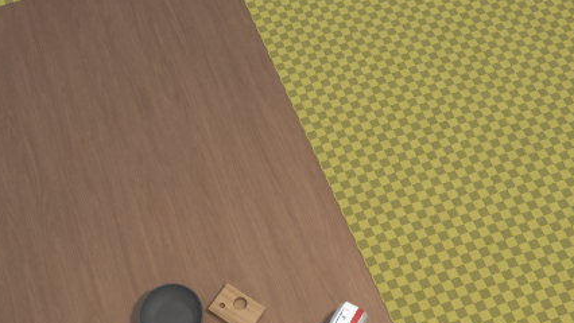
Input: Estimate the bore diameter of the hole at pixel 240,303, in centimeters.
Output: 2
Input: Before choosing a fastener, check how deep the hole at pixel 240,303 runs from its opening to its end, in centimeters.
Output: 1
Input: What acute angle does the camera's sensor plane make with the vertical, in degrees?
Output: 60
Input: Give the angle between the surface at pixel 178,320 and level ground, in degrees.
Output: 0
